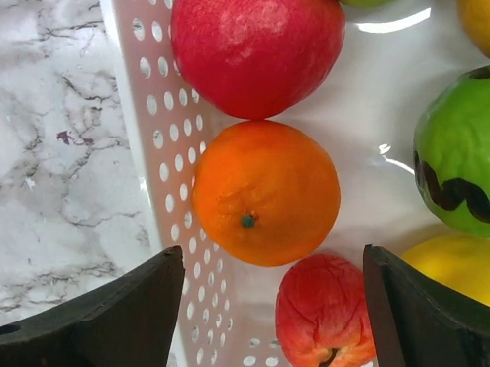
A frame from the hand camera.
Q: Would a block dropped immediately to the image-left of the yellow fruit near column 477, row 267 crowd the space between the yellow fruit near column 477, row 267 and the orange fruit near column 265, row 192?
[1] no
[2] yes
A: [2]
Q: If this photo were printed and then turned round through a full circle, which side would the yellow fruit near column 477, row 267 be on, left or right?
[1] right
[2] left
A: [1]
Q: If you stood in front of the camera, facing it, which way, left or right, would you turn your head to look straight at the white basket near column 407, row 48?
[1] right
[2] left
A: [2]
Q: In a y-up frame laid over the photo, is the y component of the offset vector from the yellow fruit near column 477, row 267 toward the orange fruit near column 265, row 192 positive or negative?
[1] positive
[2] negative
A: [1]
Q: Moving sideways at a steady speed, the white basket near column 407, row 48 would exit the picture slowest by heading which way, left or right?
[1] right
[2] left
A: [2]
